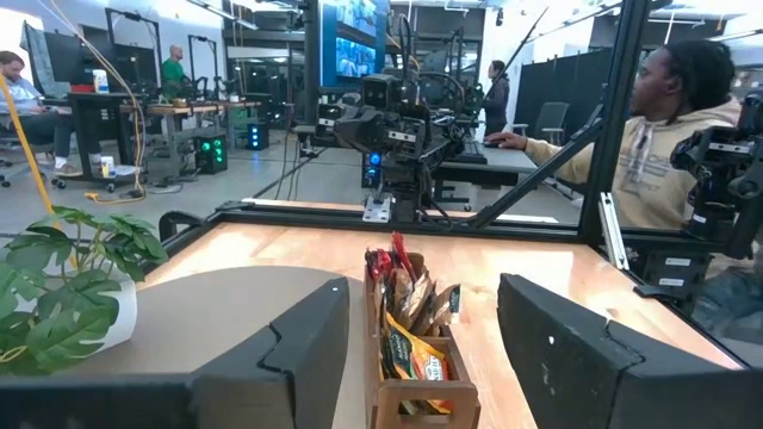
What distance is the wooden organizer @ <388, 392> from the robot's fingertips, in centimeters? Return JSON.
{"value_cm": 17.6}
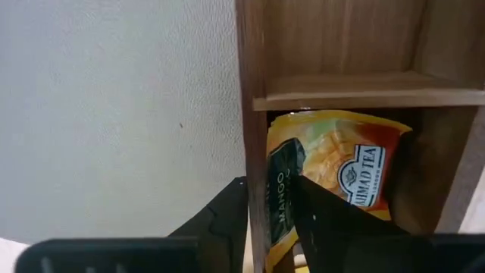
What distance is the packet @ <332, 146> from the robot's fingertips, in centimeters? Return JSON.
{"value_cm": 3.2}
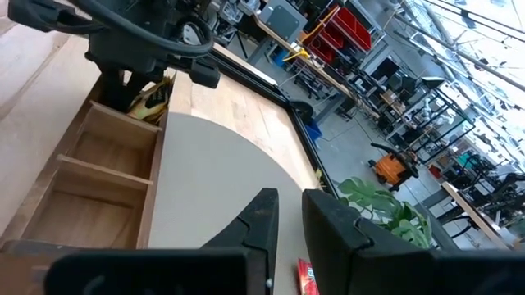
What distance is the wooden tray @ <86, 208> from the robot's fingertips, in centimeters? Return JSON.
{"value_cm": 20.6}
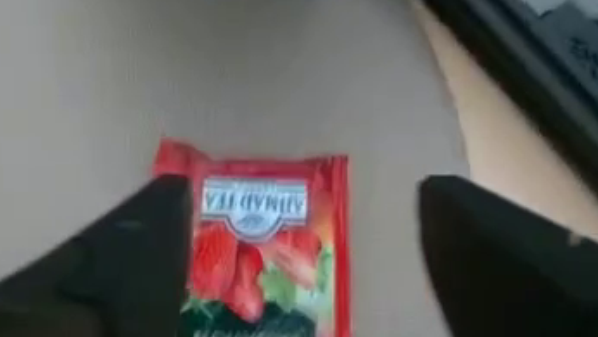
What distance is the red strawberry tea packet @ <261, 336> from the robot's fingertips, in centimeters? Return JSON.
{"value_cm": 7.5}
